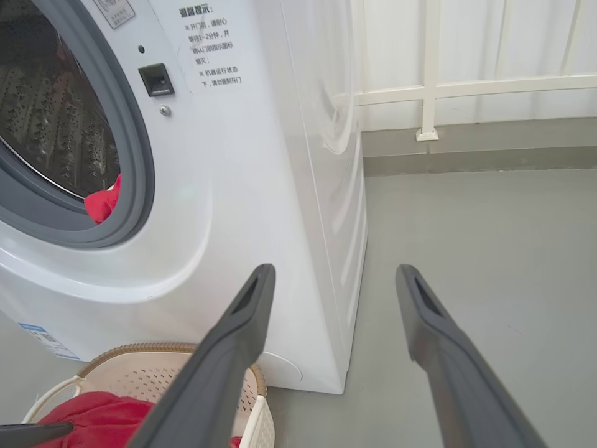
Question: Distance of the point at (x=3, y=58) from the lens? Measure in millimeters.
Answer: I'd estimate 508 millimeters.

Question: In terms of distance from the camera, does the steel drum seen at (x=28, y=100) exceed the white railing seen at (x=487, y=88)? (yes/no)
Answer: No.

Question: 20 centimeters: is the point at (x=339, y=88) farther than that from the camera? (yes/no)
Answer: Yes.

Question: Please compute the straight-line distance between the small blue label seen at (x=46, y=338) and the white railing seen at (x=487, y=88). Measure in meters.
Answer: Best guess: 1.320 meters.

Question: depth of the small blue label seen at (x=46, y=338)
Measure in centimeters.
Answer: I'd estimate 57.4 centimeters.

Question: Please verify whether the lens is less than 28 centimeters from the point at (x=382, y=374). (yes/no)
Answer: No.

